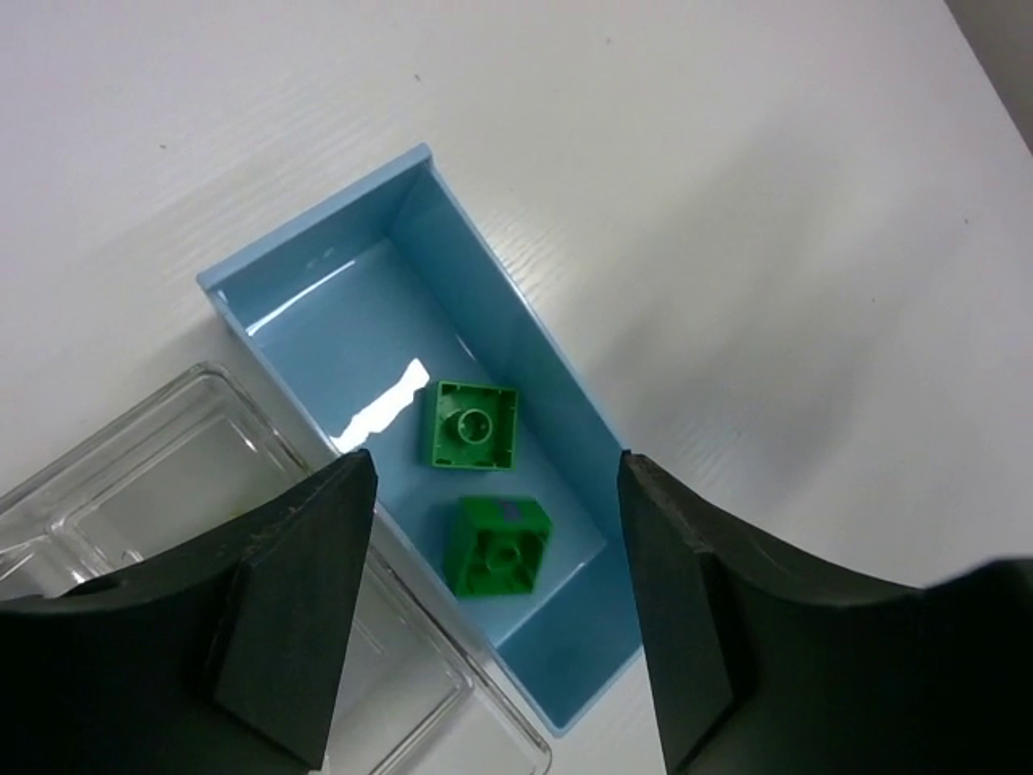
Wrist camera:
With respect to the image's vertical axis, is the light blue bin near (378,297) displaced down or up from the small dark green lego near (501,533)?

up

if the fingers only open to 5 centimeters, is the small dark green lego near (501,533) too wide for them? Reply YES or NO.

NO

